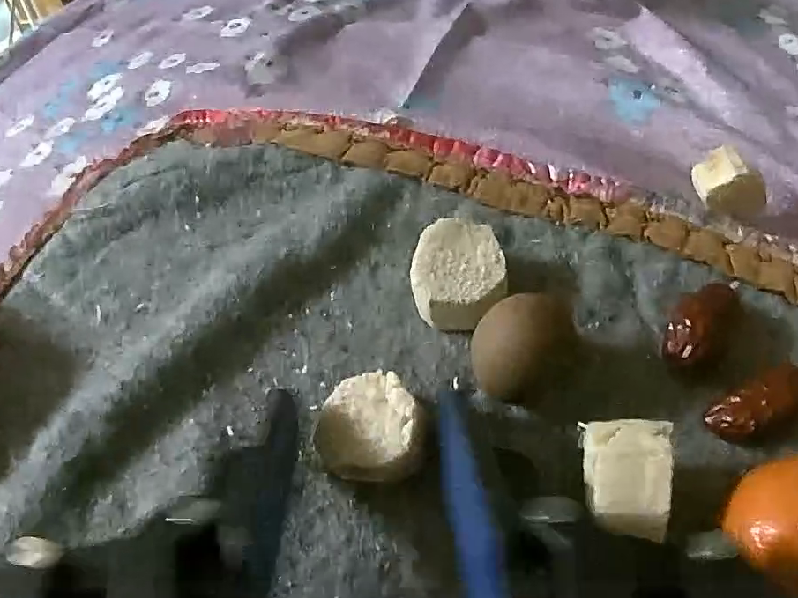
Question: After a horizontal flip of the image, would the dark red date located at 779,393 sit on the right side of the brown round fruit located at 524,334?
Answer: no

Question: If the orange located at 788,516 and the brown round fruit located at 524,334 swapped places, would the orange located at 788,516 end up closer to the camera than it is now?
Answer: no

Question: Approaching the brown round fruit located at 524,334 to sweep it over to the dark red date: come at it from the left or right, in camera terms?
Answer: left

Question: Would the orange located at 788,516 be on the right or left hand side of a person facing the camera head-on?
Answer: left

